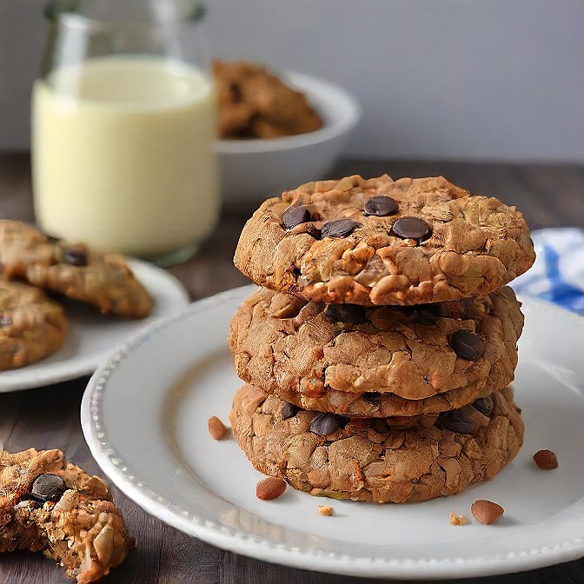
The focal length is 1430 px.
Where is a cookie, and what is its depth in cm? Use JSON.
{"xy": [383, 242], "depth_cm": 37.3}
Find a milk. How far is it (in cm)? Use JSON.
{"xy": [126, 155], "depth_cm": 57.5}
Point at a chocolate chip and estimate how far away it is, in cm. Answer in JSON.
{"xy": [412, 228], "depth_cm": 37.9}
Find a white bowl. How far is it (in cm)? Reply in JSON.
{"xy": [288, 153], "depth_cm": 63.4}
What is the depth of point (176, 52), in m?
0.59
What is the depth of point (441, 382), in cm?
37.5
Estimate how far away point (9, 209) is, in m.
0.68
